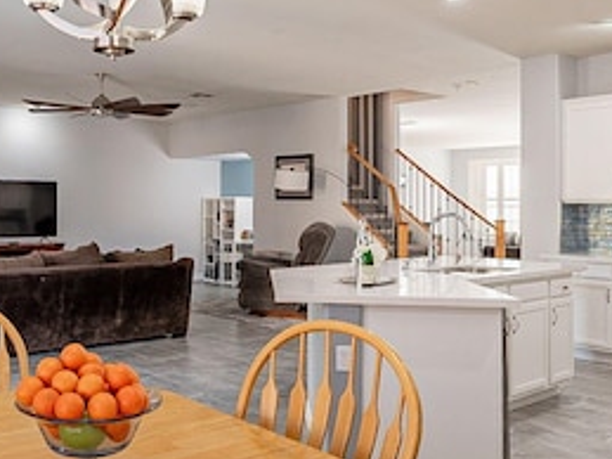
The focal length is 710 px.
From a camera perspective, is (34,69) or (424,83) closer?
(34,69)

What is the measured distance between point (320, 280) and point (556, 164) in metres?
3.64

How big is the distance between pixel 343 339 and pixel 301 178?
6123mm

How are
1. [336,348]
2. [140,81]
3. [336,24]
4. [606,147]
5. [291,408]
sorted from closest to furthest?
[291,408], [336,348], [336,24], [606,147], [140,81]

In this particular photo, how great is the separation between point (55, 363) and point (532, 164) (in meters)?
6.08

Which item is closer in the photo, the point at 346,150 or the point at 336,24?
the point at 336,24

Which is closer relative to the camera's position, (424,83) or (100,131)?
(424,83)

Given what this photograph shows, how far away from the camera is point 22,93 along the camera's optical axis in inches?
316

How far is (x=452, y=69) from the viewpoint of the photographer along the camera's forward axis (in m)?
7.31

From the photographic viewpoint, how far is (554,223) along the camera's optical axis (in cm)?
673

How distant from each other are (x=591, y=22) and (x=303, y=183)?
440cm

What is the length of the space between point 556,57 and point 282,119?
12.8 ft

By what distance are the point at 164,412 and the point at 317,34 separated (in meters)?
4.38

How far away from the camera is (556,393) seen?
17.2 feet

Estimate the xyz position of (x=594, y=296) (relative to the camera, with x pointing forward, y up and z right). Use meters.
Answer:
(6.37, -0.53, 2.23)

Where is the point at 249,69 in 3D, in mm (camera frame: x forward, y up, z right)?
(7081, 1595, -587)

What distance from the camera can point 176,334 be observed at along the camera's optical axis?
6.62 metres

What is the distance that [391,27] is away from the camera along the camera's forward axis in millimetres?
5556

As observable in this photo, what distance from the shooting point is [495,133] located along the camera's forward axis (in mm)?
13312

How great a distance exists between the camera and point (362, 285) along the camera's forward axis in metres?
3.54

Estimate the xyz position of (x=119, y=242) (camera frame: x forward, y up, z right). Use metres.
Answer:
(10.75, -0.21, -2.91)

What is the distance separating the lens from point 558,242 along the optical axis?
22.0 feet

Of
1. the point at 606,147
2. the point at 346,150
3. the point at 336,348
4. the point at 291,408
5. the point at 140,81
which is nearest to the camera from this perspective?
the point at 291,408
